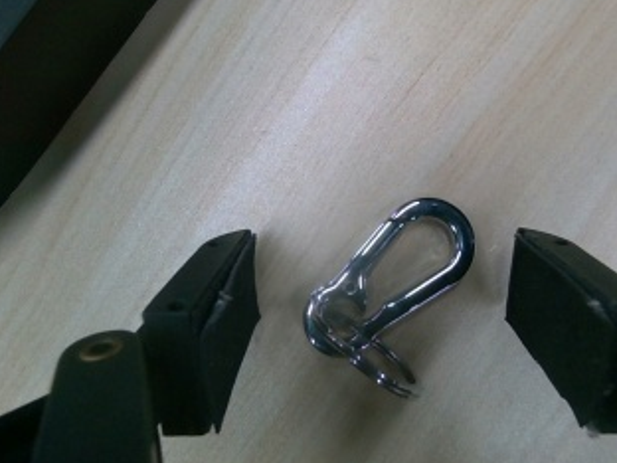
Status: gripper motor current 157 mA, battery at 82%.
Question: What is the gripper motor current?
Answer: 157 mA

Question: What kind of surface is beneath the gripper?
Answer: It is a pale surface with a wood grain.

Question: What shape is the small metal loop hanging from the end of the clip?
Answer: Round

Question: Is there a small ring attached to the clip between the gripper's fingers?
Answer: Yes, a small ring is attached to one end of it.

Question: What's the distance to pixel column 10, row 372 from the camera position, in cm? Leave out the unit.
Answer: 11.5

